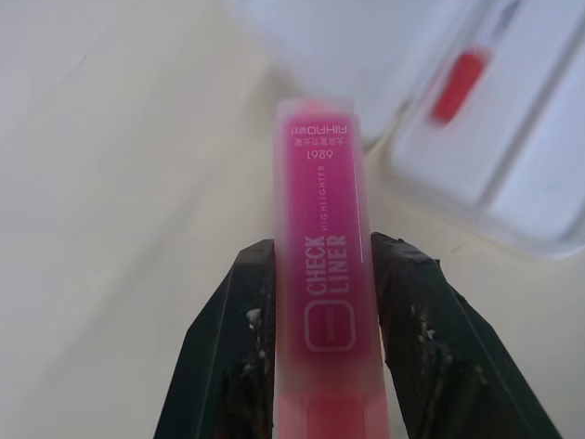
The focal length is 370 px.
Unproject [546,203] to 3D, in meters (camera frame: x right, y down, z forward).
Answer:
(0.110, -0.007, 0.156)

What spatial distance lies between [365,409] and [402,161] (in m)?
0.120

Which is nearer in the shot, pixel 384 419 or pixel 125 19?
pixel 384 419

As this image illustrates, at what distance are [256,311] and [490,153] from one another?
0.480ft

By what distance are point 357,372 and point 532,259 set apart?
113mm

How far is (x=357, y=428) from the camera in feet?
0.269

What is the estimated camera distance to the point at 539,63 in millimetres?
170

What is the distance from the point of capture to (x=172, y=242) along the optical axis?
184mm

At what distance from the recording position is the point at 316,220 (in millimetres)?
94

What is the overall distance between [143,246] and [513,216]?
0.176 metres

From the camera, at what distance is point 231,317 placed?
66 millimetres

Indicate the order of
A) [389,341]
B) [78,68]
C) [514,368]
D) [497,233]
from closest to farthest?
1. [514,368]
2. [389,341]
3. [497,233]
4. [78,68]

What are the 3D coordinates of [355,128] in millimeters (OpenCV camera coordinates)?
(18, -27, 107)

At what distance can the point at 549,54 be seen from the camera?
0.170m

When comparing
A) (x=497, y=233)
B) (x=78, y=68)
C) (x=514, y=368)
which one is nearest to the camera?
(x=514, y=368)

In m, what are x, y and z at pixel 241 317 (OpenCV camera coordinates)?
(-0.009, 0.018, 0.066)

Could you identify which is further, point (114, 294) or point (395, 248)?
point (114, 294)

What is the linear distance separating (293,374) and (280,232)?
1.35 inches

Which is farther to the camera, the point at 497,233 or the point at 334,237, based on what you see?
the point at 497,233

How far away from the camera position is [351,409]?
0.082 meters

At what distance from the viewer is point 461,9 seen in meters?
0.175

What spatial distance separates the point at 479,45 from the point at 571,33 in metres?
0.042

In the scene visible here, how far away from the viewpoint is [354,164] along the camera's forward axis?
101 millimetres
